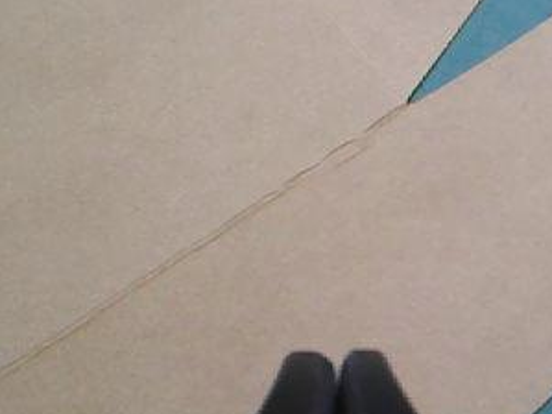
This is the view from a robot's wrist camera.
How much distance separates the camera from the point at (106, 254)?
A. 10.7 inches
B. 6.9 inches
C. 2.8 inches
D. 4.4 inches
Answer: A. 10.7 inches
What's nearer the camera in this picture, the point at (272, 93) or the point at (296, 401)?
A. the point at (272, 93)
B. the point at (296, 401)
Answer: B. the point at (296, 401)
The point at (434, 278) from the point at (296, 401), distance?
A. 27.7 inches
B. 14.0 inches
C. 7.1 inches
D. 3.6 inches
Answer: C. 7.1 inches
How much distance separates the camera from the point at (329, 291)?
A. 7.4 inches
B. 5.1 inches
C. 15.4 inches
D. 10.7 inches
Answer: D. 10.7 inches
